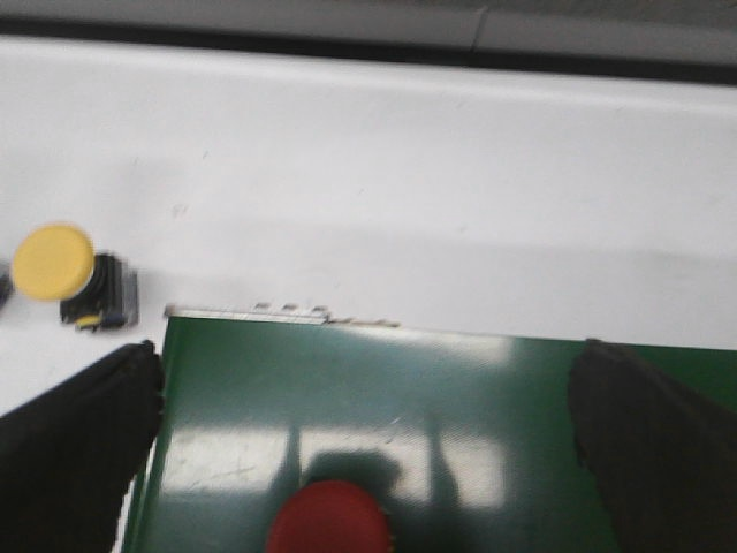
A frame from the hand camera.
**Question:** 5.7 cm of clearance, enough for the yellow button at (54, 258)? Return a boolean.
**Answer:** true

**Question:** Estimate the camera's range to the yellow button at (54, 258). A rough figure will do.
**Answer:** 0.27 m

